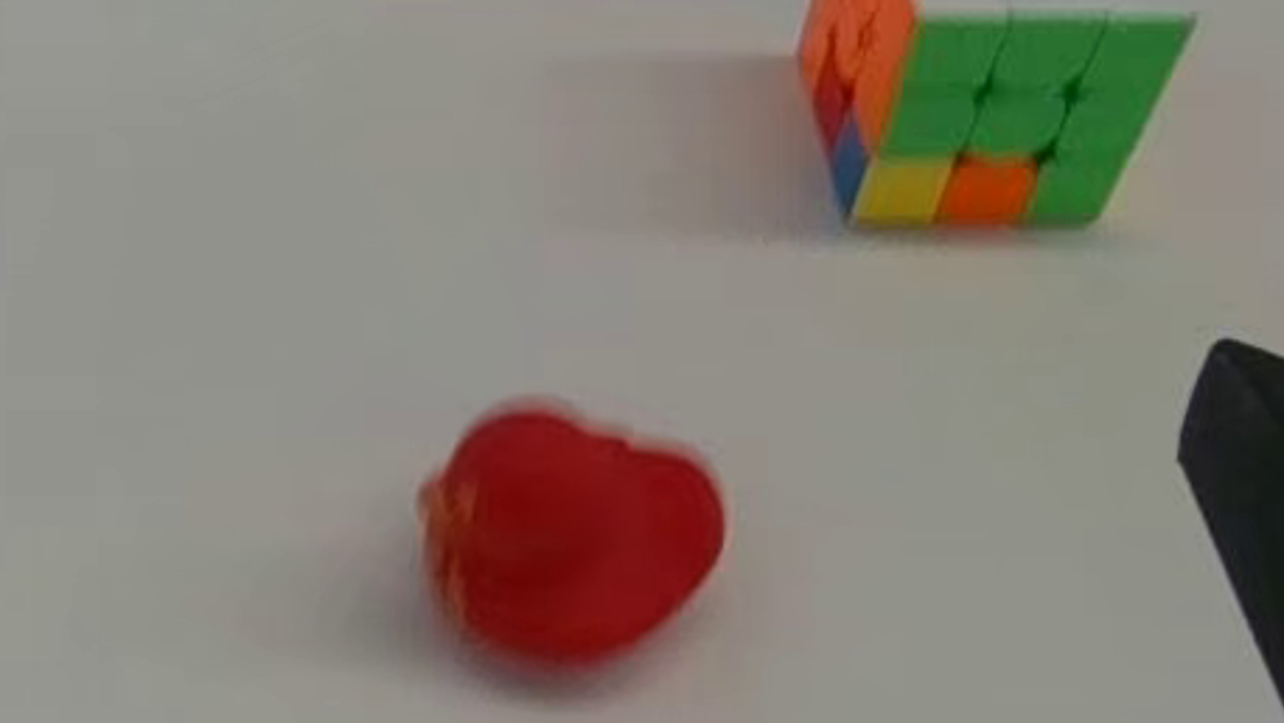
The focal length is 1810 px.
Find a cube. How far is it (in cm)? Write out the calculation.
Pixel: (993, 29)
Endpoints: (803, 35), (1190, 35)
Apparent size = 1190 - 803 = 387 px
Actual size ≈ 7.9 cm
Depth = focal length · actual size / apparent size = 1810 · 7.9 / 387 = 36.9 cm
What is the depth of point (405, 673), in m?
0.308
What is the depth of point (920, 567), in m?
0.326
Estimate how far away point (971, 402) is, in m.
0.350
